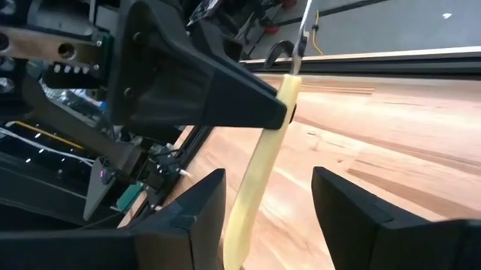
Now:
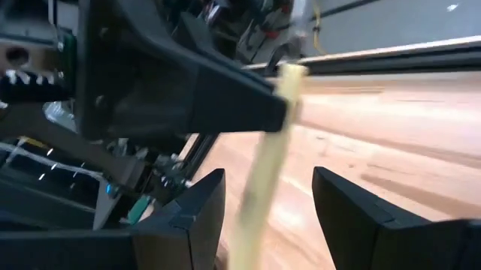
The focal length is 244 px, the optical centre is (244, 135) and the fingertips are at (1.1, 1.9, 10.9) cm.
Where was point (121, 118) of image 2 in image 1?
[143, 108]
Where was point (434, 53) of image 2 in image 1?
[427, 60]
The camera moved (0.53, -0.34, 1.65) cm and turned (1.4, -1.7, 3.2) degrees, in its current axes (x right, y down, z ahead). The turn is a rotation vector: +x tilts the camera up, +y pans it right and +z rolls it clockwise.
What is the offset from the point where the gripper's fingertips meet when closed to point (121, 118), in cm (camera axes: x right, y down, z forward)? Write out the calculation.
Same point in image 1: (143, 108)
Lens distortion: small
Without the rotation = (143, 108) rotated by (-1.4, 1.7, -3.2) degrees = (150, 120)
Parallax in x = 150 - 121 = 29 px
Pixels from centre = 150 - 244 = -94 px
Depth = (focal length * move right - pixels from centre * move ahead) / parallax = (244 * 0.53 - (-94) * 1.65) / 29 = (129.32 - (-155.1)) / 29 = 284.42 / 29 = 9.8 cm
Right of the camera = (x - centre x) * depth / focal length = (121 - 244) * 9.8 / 244 = -4.9 cm
Down from the camera = (y - centre y) * depth / focal length = (118 - 135) * 9.8 / 244 = -0.7 cm
From the fingertips = (right, down, depth) - fingertips = (-4.9, -0.7, 9.8) - (1.1, 1.9, 10.9) = (-6.0, -2.6, -1.1) cm
Between the fingers? no
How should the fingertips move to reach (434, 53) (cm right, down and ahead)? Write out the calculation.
Same point in image 1: (427, 60)
Lens distortion: small
Without the rotation = (427, 60) rotated by (-1.4, 1.7, -3.2) degrees = (433, 54)
Parallax in x = 433 - 434 = -1 px, too small to triangulate
Estimated depth: about 25.8 cm
Right of the camera: about 20.3 cm
Down from the camera: about -8.8 cm
From the fingertips = (right, down, depth) - fingertips = (20.3, -8.8, 25.8) - (1.1, 1.9, 10.9) = (19.2, -10.7, 14.9) cm
Between the fingers? no
